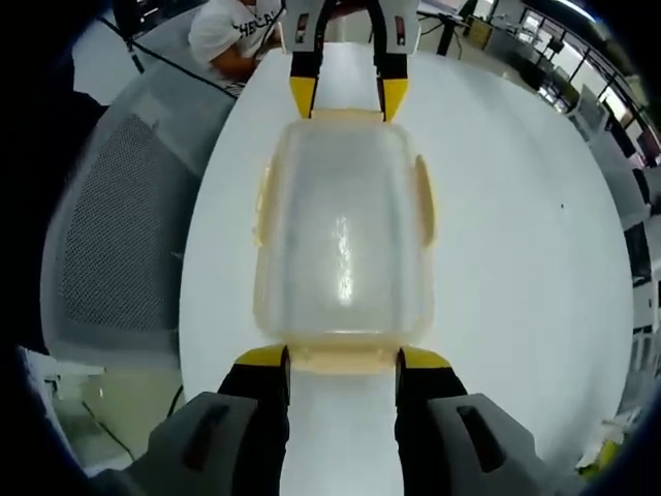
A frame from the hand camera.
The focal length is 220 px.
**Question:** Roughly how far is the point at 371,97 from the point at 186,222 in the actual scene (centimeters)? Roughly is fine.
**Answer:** 33

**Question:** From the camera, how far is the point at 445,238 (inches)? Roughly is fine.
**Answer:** 8

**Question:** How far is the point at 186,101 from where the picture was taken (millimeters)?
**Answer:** 229

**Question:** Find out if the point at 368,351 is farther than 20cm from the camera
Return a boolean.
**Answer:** False

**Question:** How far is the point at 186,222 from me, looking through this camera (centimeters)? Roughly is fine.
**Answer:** 24

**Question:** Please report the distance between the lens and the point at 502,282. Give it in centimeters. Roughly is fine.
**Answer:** 20

